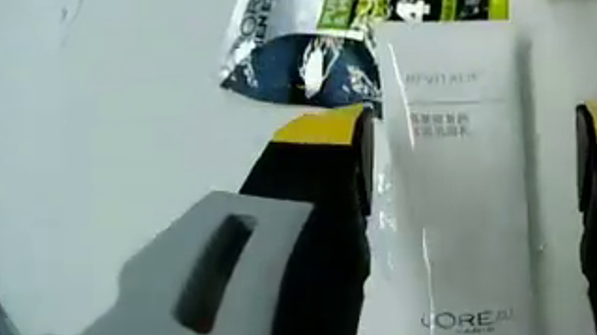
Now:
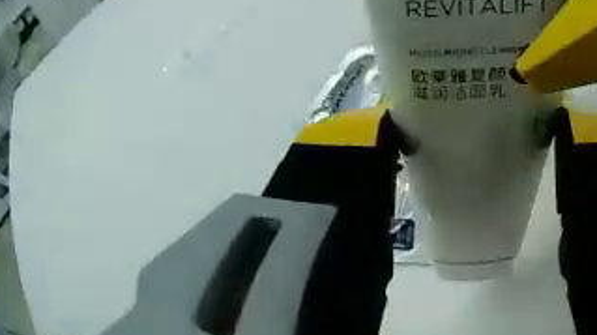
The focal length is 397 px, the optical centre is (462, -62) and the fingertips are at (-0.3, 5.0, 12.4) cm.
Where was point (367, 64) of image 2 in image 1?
out of view
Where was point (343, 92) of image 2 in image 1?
[267, 2]
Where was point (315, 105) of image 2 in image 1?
[234, 29]
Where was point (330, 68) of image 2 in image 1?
out of view
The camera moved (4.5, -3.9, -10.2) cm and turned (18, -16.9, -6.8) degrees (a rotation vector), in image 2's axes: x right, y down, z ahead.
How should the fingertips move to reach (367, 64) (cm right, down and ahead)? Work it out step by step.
In image 1: out of view, so can't triangulate
Depth ~ 34.3 cm
Right of the camera ~ -8.6 cm
Down from the camera ~ 11.5 cm
Offset = (right, down, depth) - fingertips = (-8.6, 11.5, 34.3) - (-0.3, 5.0, 12.4) = (-8.3, 6.5, 21.9) cm
Between the fingers? no
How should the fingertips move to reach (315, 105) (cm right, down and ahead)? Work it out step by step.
In image 1: (234, 29)
Lens distortion: too large to triangulate
Depth ~ 31.0 cm
Right of the camera ~ -12.9 cm
Down from the camera ~ 14.7 cm
Offset = (right, down, depth) - fingertips = (-12.9, 14.7, 31.0) - (-0.3, 5.0, 12.4) = (-12.6, 9.7, 18.6) cm
Between the fingers? no
